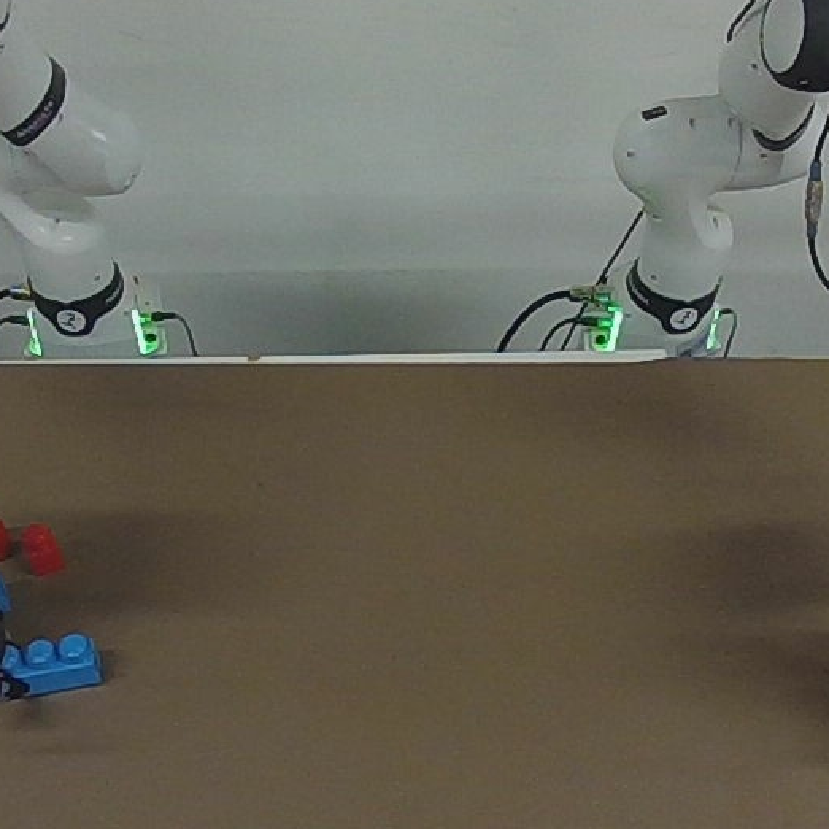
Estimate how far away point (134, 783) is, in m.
0.92
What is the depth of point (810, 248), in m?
1.93
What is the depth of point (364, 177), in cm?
173.9
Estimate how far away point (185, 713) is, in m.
0.96
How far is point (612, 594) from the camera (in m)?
1.04
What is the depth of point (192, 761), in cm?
92.8
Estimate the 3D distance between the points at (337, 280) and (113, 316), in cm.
71.0
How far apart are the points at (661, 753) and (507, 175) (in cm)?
119.5
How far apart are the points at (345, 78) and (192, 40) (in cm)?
24.6
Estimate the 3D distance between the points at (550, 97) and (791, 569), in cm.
97.2
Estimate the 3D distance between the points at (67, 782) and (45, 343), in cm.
68.7
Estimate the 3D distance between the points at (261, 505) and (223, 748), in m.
0.30
